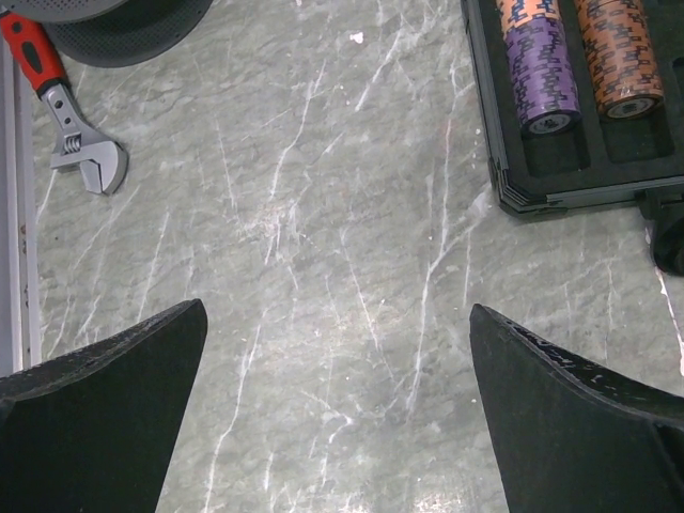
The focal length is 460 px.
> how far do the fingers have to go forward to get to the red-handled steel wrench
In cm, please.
~25.1cm
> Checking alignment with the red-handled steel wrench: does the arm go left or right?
left
